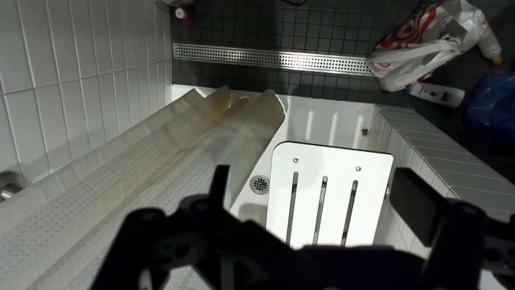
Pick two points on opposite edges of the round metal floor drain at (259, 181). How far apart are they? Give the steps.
Actual size ≈ 11.0 cm
Edges: (258, 194), (260, 174)
Size in the image = sqrt((260 - 258)^2 + (194 - 174)^2) = 20 px
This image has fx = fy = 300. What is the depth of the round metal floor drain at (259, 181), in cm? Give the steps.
Depth = focal length * actual size / size in the image = 300 * 11.0 / 20 = 165.0 cm
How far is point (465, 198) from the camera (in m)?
0.55
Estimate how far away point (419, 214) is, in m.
0.13
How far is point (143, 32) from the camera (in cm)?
111.4
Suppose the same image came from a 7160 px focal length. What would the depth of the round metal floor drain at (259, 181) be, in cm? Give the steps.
Depth = focal length * actual size / size in the image = 7160 * 11.0 / 20 = 3938.0 cm
